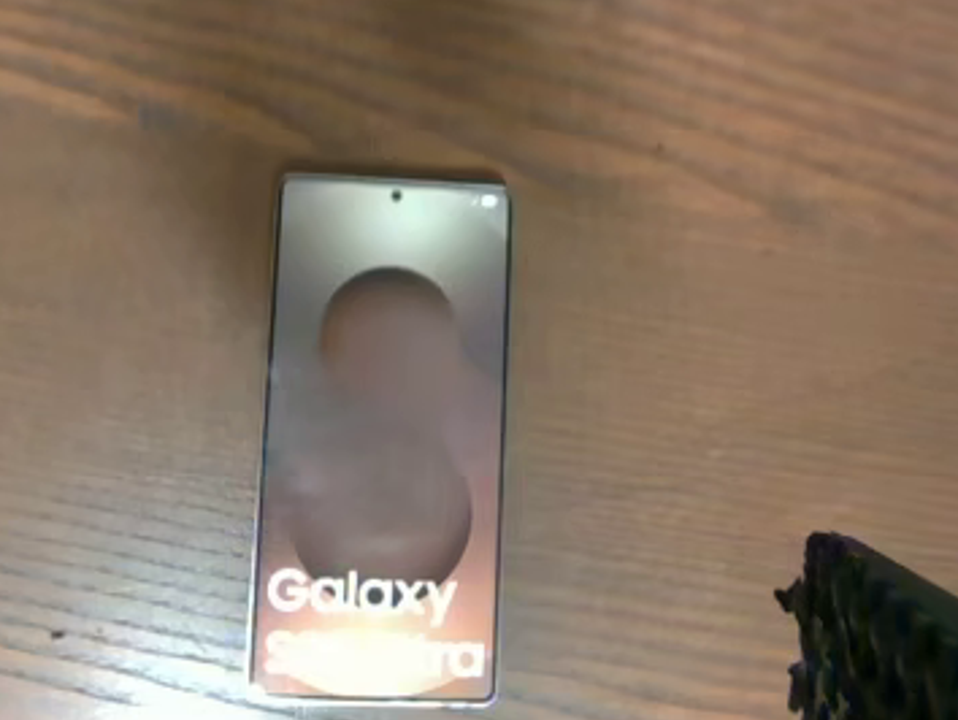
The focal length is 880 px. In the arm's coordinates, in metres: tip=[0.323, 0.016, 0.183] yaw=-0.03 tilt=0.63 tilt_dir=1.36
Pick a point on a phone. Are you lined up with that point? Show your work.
Phone: at (385, 434)
Spot straight below the gripper: (324, 473)
Offset right in the picture: about 0.020 m
Offset up in the picture: about 0.012 m
Picture right, in the arm's axes = (cos(yaw), sin(yaw)) = (cos(-0.03), sin(-0.03)) = (1.000, -0.030)
Picture up, in the arm's axes = (-sin(yaw), cos(yaw)) = (0.030, 1.000)
Move = offset right * picture right + offset up * picture up = 0.020 * (1.000, -0.030) + 0.012 * (0.030, 1.000) = (0.020, 0.011) m
Goal = tip + move = (0.323, 0.016) + (0.020, 0.011) = (0.343, 0.027) m
Length of the move = sqrt(0.020^2 + 0.011^2) = 0.023 m
Lined up (within 0.02 m)? 0.023 >= 0.02, so no
